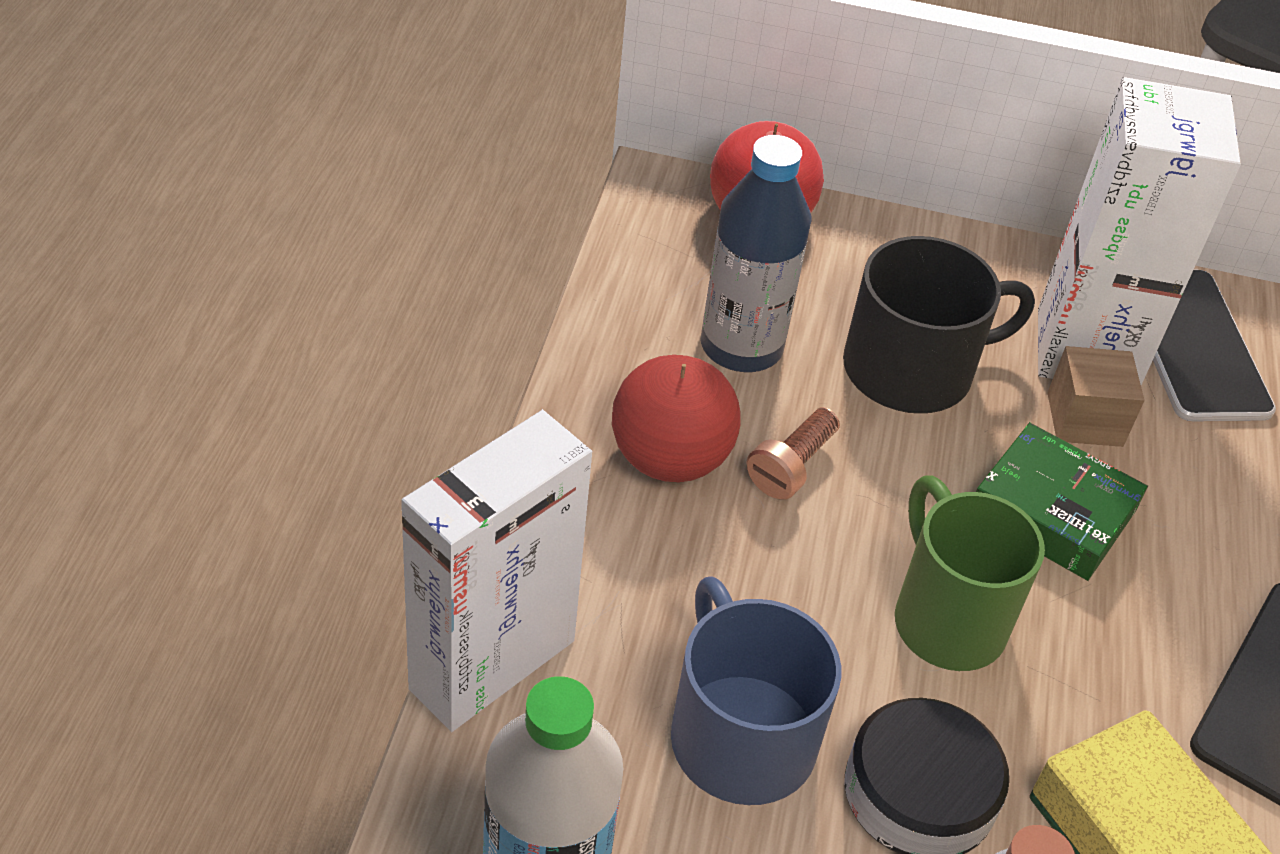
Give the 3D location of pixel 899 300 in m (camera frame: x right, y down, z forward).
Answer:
(0.182, -0.089, 1.138)

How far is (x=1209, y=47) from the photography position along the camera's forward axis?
6.236ft

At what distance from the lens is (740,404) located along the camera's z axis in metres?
1.087

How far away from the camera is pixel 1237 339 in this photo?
3.808 feet

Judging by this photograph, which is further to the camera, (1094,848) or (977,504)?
(977,504)

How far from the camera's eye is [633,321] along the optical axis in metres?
1.133

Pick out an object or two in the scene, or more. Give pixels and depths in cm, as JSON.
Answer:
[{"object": "mug", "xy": [930, 295], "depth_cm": 113.1}, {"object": "bolt", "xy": [790, 456], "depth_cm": 101.0}]

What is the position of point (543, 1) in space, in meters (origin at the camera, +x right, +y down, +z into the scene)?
(-0.156, -0.686, 2.616)

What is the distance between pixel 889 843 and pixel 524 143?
1657 mm

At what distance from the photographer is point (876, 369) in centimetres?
108.1

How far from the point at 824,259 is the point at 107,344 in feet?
3.784

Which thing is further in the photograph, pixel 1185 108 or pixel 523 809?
pixel 1185 108

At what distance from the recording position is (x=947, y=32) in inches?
46.07

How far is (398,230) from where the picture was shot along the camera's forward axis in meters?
2.214

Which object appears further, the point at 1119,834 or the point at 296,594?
the point at 296,594

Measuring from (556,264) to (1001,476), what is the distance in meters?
1.242

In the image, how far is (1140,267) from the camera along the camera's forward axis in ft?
3.430

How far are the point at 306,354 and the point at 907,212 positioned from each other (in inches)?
40.13
